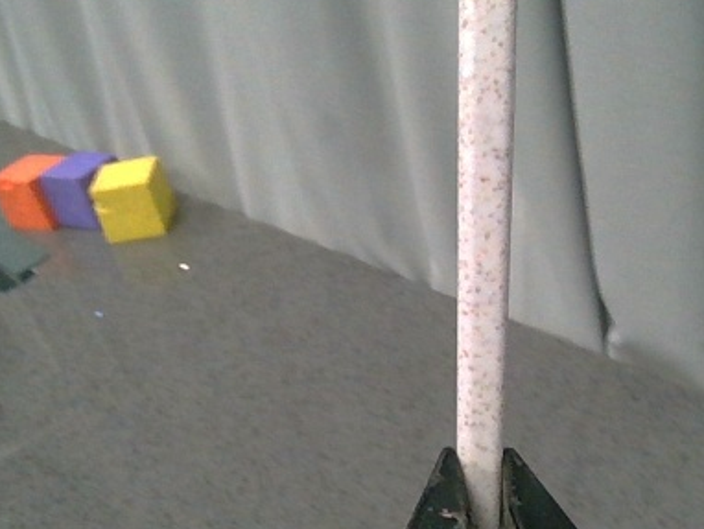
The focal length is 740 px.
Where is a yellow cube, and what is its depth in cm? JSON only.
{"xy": [133, 199], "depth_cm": 74.0}
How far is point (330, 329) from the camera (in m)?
0.591
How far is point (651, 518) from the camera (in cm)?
39.8
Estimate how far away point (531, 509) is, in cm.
8.3
